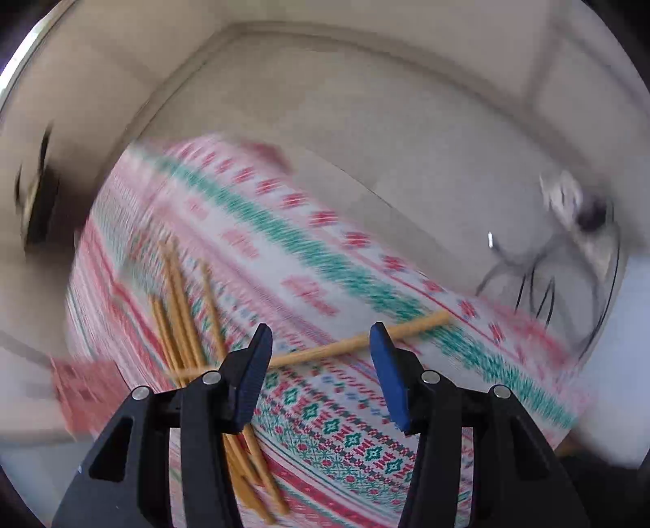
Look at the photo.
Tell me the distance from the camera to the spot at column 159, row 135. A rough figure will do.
Approximately 72 cm.

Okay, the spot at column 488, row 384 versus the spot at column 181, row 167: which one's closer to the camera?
The spot at column 488, row 384 sits closer.

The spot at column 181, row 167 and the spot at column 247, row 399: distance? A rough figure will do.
~26 cm

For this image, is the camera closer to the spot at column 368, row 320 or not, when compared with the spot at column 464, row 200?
Yes

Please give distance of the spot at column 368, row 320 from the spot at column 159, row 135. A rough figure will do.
Looks like 103 cm.

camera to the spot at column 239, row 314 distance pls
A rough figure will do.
About 18 cm from the camera.

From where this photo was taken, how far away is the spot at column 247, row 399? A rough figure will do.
About 7 cm.

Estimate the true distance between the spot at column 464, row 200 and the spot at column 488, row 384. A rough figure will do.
My estimate is 38 cm.

